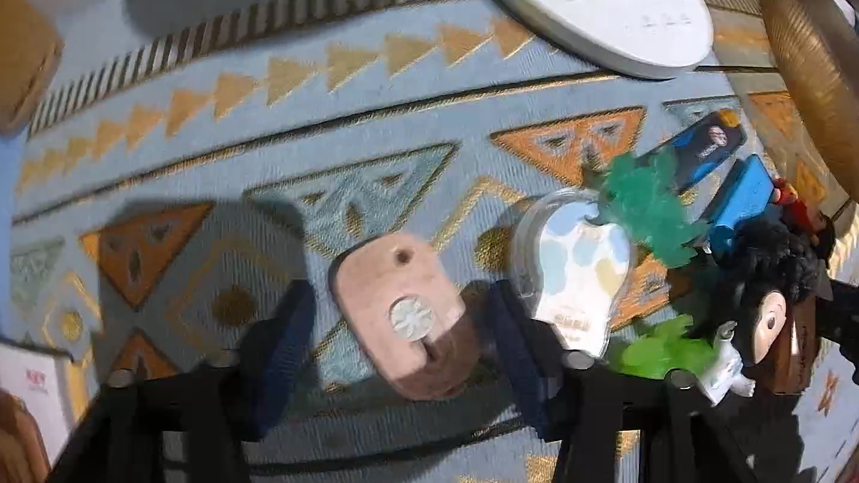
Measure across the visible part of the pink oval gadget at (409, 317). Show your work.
Physical size ≈ 3.6 cm
Edges: (362, 345), (457, 291)
Size in the image = √((457 − 362)² + (345 − 291)²) = 109 px
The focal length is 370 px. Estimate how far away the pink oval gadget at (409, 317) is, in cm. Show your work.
Depth = focal length × physical size / size in the image = 370 × 3.6 / 109 = 12.2 cm
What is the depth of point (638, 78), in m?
0.155
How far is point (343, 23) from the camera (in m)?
0.164
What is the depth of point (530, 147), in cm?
14.3
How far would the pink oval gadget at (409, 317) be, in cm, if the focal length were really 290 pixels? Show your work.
Depth = focal length × physical size / size in the image = 290 × 3.6 / 109 = 9.6 cm
